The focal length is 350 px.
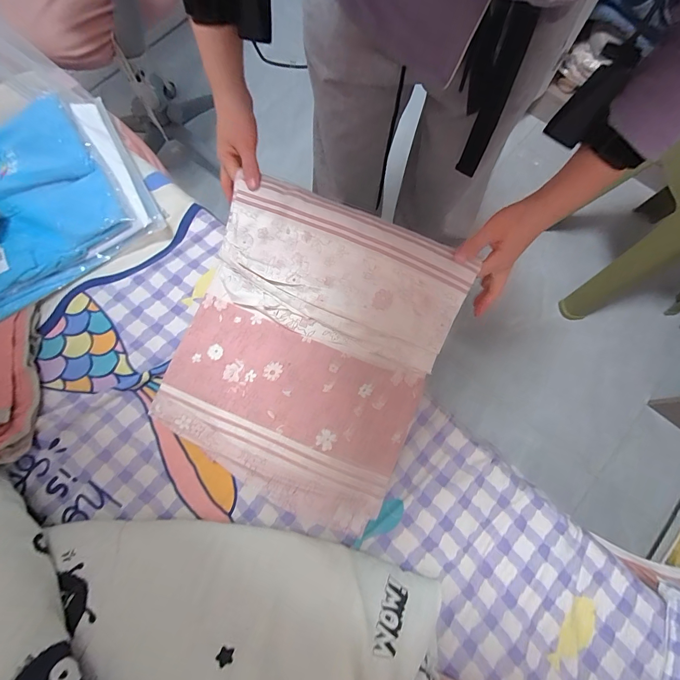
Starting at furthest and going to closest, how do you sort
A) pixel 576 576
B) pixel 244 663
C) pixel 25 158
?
1. pixel 25 158
2. pixel 576 576
3. pixel 244 663

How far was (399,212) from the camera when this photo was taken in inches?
34.55

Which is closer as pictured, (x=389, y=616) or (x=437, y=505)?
(x=389, y=616)

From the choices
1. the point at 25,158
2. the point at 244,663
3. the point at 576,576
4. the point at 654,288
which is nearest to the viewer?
the point at 244,663

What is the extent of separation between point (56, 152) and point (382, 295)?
0.533 m

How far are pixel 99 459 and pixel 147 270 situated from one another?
0.911 ft

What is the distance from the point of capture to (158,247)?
0.553m

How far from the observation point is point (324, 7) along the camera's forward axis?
44.6 centimetres

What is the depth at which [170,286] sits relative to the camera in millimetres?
537

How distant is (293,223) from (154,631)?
1.664 ft

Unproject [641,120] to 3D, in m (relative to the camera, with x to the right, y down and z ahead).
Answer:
(0.278, -0.202, 0.321)

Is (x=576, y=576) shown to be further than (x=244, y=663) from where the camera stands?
Yes

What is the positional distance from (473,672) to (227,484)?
1.228 ft

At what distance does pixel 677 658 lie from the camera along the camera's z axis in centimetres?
41.2

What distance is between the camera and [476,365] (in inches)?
44.08

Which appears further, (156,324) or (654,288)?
(654,288)

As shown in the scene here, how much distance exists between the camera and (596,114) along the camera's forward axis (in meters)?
0.342

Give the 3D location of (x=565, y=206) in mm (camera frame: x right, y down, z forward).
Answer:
(251, -149, 388)

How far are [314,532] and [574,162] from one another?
53.1 cm

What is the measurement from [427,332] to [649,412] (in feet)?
3.221

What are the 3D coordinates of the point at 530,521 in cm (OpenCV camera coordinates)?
(25.3, 24.0, 46.2)

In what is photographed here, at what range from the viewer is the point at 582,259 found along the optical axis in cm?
110.7

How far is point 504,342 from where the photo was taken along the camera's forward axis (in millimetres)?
1132
